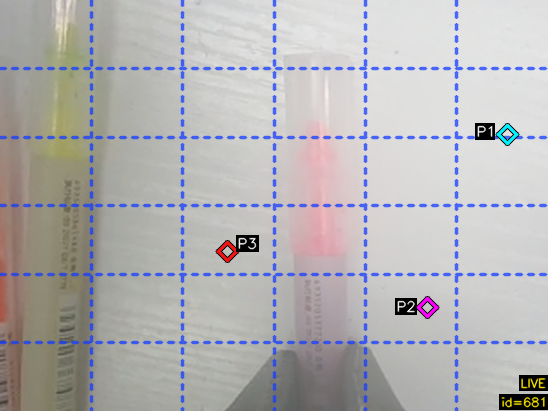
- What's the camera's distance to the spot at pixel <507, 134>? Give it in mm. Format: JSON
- {"result_mm": 133}
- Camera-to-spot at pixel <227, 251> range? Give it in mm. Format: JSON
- {"result_mm": 145}
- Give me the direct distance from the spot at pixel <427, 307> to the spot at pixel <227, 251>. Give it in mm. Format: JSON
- {"result_mm": 43}
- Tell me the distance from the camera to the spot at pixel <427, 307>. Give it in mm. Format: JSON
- {"result_mm": 140}
